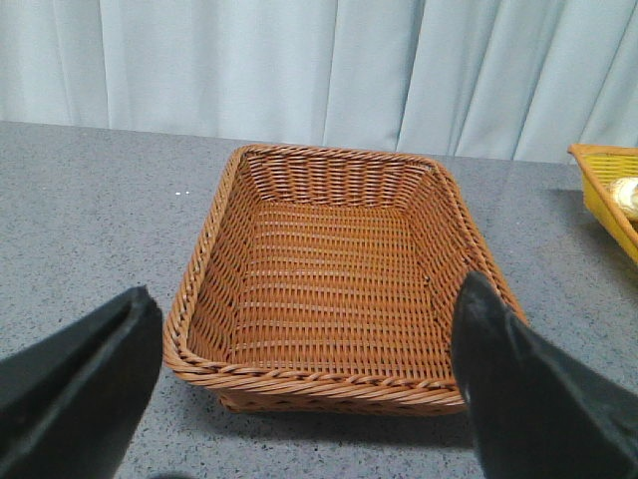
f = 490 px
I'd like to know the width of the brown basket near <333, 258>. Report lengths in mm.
240 mm.
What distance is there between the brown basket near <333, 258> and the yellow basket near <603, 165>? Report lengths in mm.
387 mm.
